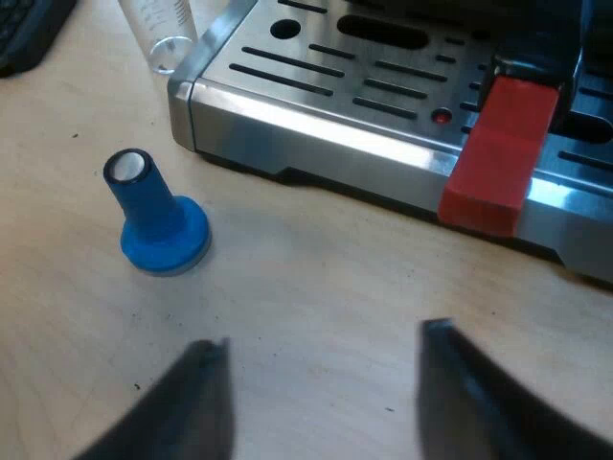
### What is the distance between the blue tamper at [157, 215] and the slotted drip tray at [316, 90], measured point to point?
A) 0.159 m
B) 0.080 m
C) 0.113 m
C) 0.113 m

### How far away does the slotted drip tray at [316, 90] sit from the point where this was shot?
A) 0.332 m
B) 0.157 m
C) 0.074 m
A) 0.332 m

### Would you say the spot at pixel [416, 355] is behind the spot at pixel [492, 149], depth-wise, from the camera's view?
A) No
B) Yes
B) Yes

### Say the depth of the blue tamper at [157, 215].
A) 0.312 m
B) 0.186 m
A) 0.312 m

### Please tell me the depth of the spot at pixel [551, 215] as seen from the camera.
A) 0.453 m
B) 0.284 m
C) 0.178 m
B) 0.284 m

